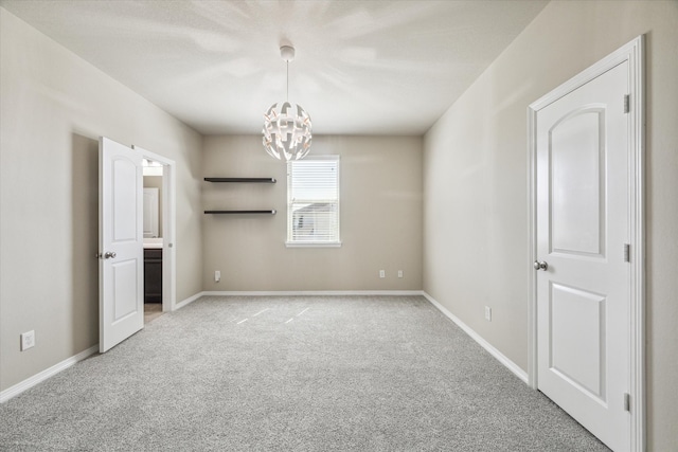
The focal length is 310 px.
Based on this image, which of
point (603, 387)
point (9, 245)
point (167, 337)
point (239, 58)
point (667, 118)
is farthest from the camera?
point (167, 337)

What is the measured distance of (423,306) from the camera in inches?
176

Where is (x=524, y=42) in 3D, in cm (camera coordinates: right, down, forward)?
(140, -138, 235)

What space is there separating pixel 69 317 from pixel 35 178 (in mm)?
1176

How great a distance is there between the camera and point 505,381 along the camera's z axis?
234cm

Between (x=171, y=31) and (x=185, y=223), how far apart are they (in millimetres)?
2916

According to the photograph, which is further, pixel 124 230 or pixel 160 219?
pixel 160 219

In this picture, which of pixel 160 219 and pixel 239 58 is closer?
pixel 239 58

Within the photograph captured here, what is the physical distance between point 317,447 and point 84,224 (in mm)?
2760

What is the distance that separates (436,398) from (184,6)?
3134 mm

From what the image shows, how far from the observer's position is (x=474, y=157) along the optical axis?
128 inches

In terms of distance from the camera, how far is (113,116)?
3189 millimetres

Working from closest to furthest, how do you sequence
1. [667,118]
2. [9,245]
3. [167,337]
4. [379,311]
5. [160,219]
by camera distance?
[667,118] → [9,245] → [167,337] → [379,311] → [160,219]

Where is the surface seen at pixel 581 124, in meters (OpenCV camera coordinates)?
(1.40, -0.59, 1.81)

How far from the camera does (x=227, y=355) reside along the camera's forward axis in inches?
112

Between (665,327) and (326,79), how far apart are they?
304 centimetres

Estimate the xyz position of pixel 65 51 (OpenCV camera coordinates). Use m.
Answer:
(-2.28, -1.46, 2.61)

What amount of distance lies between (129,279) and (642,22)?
432cm

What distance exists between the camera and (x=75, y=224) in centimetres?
274

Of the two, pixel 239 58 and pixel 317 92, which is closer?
pixel 239 58

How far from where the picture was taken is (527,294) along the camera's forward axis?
2.33 m

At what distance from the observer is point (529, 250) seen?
2.29 metres

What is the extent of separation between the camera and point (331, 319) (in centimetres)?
391
